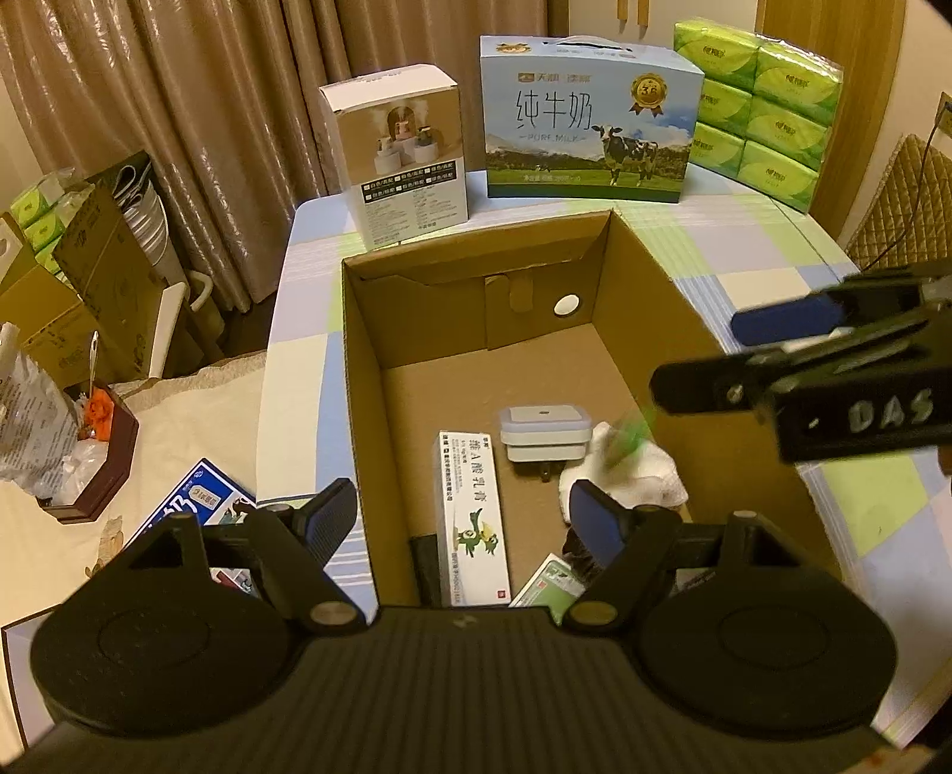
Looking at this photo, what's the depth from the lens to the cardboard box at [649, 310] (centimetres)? Around 30.4 cm.
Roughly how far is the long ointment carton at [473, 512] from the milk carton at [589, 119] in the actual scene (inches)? I'd say 18.0 in.
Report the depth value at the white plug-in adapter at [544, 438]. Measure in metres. Looks like 0.290 m.
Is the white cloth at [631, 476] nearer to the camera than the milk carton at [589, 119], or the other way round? The white cloth is nearer.
